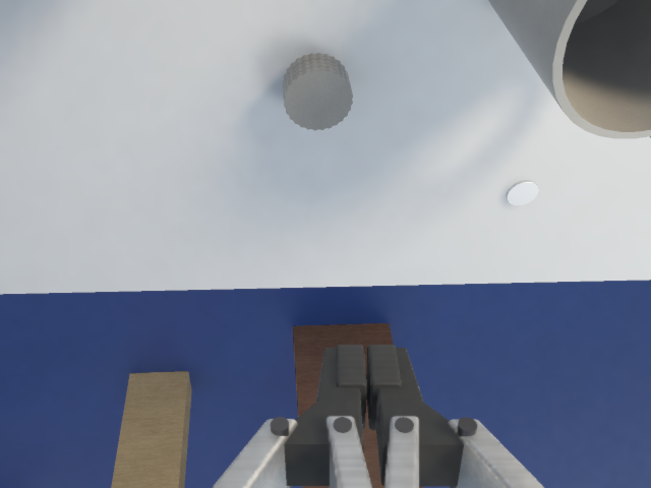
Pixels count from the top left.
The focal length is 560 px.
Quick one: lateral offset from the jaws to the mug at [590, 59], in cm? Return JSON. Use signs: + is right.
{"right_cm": 9.7}
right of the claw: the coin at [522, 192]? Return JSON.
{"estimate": true}
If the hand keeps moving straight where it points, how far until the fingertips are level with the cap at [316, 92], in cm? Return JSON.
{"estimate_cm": 12.3}
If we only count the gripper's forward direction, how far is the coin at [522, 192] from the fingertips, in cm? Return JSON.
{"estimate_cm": 17.3}
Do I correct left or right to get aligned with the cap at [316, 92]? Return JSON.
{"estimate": "left"}
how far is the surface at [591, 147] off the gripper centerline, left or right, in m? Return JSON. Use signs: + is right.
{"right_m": 0.134}
